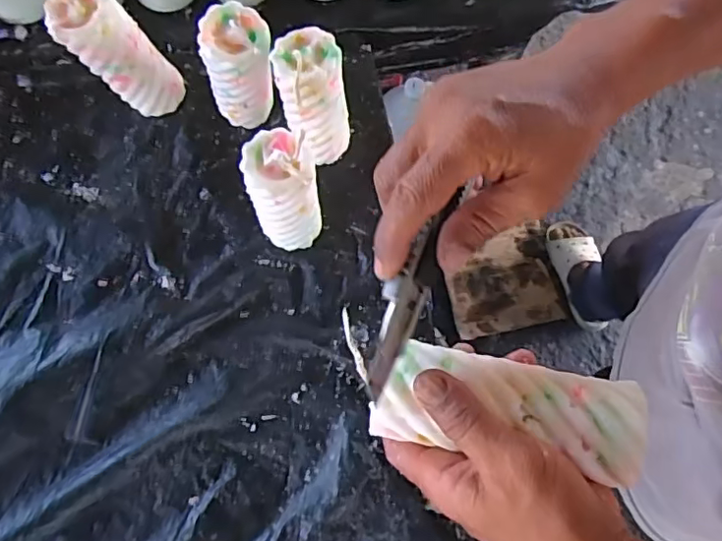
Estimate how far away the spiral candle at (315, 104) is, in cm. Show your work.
Edges: (301, 28), (324, 164)
Physical size ≈ 12.1 cm
Size in the image = √((324 − 301)² + (164 − 28)²) = 138 px
Focal length ≈ 570 px
Depth = focal length × physical size / size in the image = 570 × 12.1 / 138 = 50.0 cm
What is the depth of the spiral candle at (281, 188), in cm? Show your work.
Edges: (266, 129), (301, 249)
Physical size ≈ 10.3 cm
Size in the image = √((301 − 266)² + (249 − 129)²) = 125 px
Depth = focal length × physical size / size in the image = 570 × 10.3 / 125 = 47.0 cm
